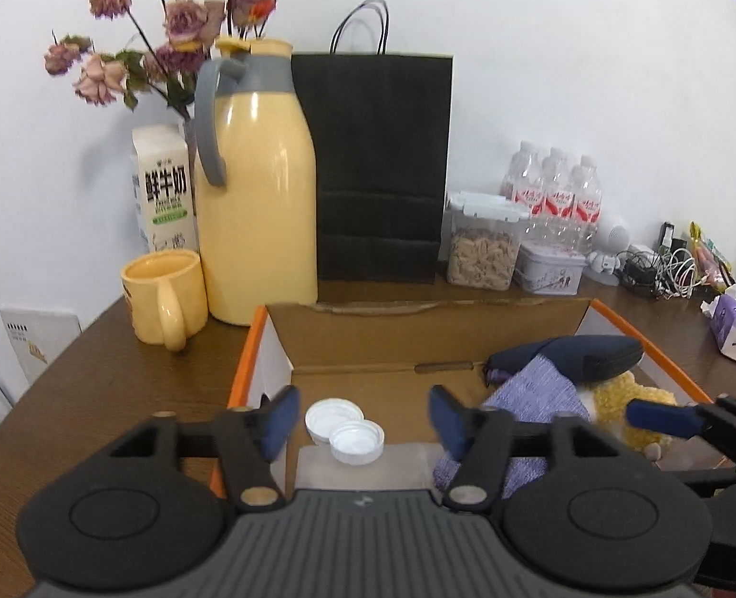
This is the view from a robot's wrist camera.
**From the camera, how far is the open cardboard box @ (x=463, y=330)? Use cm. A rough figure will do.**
31 centimeters

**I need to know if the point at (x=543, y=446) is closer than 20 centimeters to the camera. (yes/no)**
yes

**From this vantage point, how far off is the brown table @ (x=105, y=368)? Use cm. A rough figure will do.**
29 centimeters

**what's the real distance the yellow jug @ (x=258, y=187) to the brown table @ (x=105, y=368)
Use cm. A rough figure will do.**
25 centimeters

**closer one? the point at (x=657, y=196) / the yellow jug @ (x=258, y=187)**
the yellow jug @ (x=258, y=187)

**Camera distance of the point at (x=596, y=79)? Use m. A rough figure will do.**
0.47 meters

